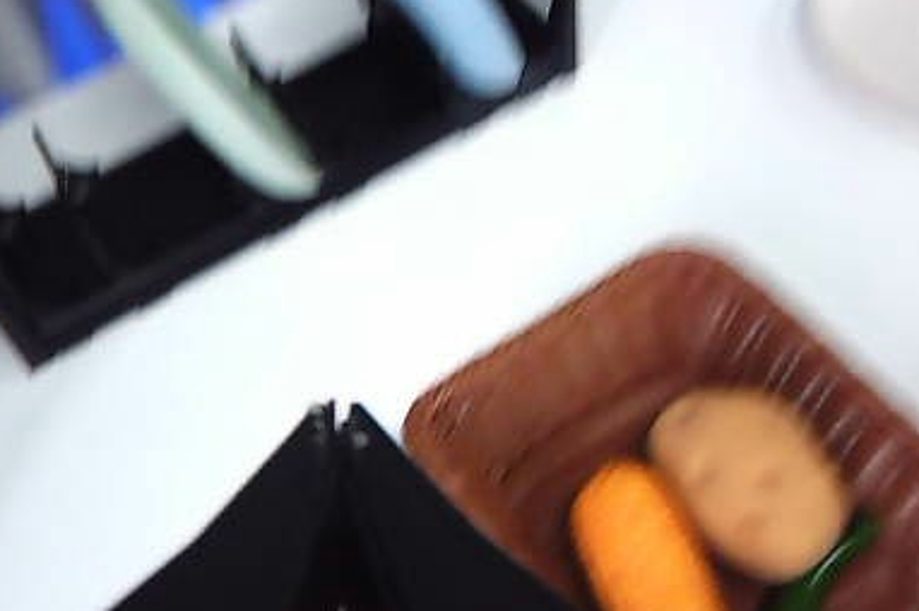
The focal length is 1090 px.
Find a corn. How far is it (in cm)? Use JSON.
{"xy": [645, 556], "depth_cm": 46.7}
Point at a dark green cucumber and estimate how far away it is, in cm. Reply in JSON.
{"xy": [819, 576], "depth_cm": 47.4}
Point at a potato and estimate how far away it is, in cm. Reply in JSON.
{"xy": [746, 475], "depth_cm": 46.9}
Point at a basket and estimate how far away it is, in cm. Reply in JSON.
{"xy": [573, 335], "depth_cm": 54.8}
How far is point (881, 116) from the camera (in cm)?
67.0
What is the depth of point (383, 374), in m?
0.62
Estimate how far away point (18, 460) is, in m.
0.63
